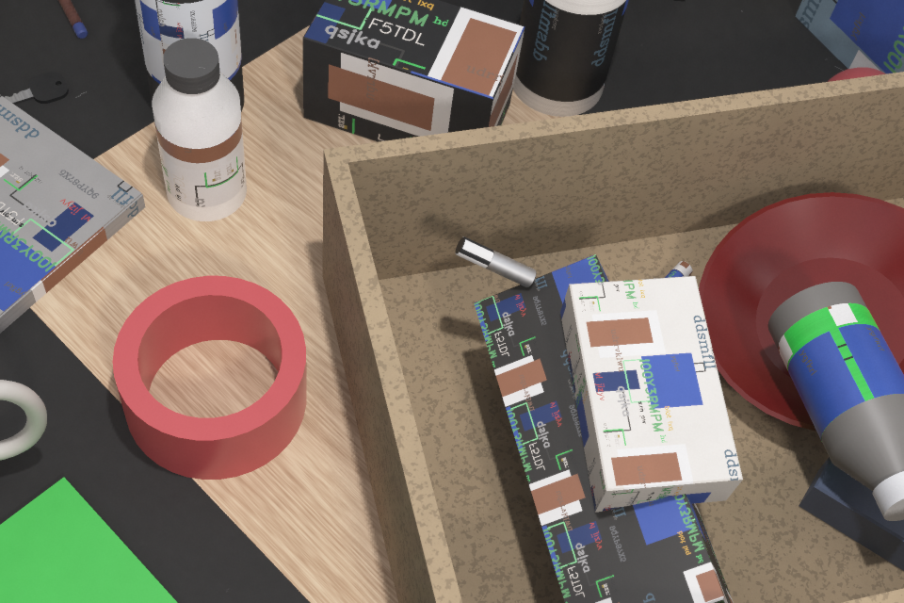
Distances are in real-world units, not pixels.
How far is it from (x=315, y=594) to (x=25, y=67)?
0.412m

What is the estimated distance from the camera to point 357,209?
63.5 centimetres

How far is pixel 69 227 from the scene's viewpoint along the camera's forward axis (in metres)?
0.741

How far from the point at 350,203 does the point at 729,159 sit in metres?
0.241

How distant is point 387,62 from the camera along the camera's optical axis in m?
0.753

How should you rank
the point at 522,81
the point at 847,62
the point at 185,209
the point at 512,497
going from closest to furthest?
1. the point at 512,497
2. the point at 185,209
3. the point at 522,81
4. the point at 847,62

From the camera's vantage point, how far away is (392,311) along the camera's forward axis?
2.434ft

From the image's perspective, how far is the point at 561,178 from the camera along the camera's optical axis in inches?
28.00

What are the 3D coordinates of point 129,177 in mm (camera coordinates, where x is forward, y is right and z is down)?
(781, -203, -78)

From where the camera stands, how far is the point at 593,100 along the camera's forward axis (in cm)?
84.3

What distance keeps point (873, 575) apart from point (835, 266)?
18.5 cm

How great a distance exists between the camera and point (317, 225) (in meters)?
0.775

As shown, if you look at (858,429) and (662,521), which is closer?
(662,521)

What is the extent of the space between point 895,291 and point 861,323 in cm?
9.1

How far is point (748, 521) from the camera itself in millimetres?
689

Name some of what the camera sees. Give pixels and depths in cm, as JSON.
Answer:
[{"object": "key", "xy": [42, 89], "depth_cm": 81.0}]

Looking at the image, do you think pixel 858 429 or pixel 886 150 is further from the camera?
pixel 886 150

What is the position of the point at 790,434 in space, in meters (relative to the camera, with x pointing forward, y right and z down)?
(0.721, 0.197, 0.077)
